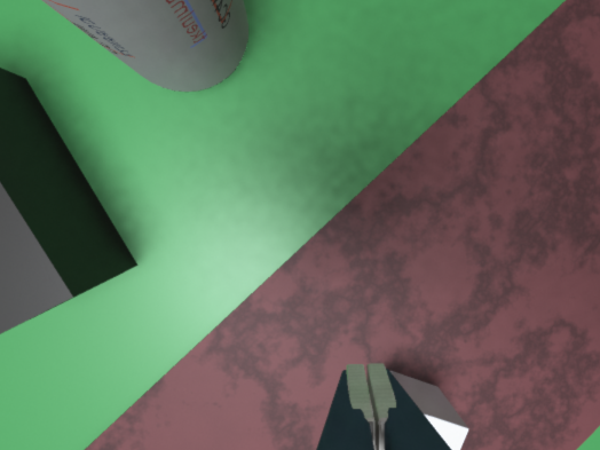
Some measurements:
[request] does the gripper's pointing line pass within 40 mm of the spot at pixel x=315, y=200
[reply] No
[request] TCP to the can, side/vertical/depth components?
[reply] Left 72 mm, up 124 mm, back 1 mm
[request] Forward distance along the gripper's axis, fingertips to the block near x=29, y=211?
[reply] Roughly 35 mm
